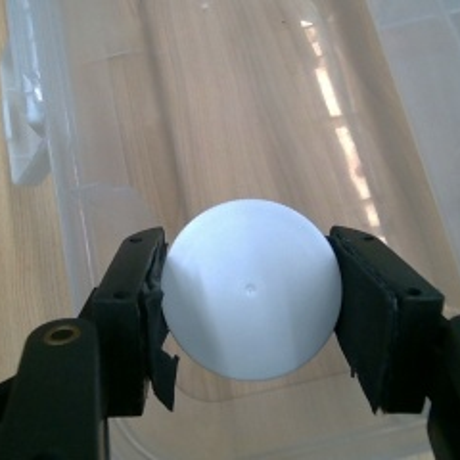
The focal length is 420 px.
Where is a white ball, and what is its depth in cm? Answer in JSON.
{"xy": [250, 275], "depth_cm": 7.9}
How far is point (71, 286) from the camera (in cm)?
23.1
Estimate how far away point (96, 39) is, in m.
0.27
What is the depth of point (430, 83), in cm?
25.1
